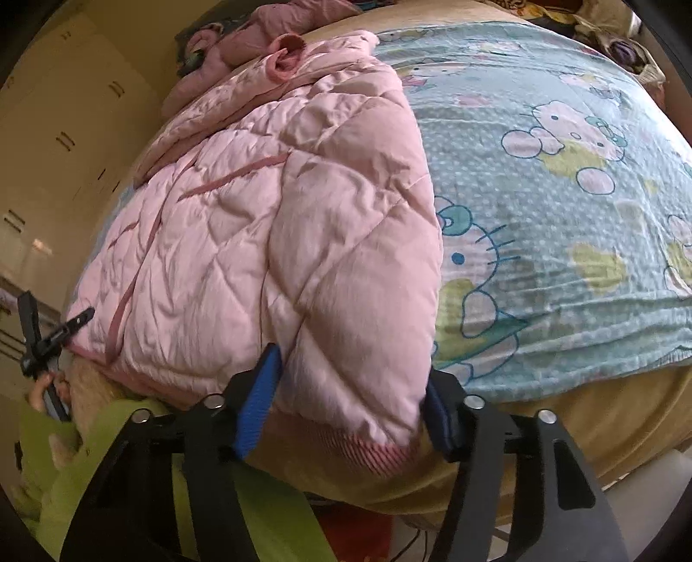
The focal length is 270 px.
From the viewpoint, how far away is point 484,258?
0.393 feet

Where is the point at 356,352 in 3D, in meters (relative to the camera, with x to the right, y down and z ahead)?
(0.004, 0.023, 0.089)

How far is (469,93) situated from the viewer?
17.3 cm

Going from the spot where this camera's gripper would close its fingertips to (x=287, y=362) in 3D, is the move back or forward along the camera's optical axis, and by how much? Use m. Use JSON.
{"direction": "back", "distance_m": 0.022}

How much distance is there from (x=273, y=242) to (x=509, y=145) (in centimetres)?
16.6

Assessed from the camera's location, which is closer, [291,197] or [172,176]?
[291,197]

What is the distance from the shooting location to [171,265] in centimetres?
17.3

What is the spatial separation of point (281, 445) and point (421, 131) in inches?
8.75

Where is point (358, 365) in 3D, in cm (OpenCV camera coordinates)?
(0.5, 2.8, 8.8)

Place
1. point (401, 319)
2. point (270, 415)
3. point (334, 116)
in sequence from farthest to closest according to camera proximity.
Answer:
point (334, 116)
point (270, 415)
point (401, 319)

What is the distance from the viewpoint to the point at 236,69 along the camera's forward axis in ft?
3.355

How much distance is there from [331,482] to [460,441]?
0.075 m

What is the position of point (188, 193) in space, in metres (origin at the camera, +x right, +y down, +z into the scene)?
(-0.151, -0.088, 0.214)

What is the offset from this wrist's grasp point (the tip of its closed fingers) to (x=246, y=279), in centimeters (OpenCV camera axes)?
(-5.3, -3.9, 0.5)

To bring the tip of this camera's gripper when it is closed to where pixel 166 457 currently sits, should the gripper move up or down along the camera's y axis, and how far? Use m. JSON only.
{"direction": "down", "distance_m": 0.017}

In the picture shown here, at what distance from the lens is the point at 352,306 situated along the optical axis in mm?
96

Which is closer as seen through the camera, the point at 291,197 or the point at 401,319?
the point at 401,319

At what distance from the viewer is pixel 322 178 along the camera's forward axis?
5.43 inches

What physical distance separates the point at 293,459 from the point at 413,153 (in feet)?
0.565

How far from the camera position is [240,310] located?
0.129 meters

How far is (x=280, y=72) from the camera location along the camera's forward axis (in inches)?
9.89

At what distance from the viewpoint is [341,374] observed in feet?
0.299

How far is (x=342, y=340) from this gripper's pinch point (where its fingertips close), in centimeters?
4.0

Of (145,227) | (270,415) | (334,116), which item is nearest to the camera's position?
(270,415)

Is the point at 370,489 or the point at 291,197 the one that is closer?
the point at 370,489

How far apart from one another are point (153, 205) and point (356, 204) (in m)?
0.292

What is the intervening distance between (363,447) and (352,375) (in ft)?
0.091
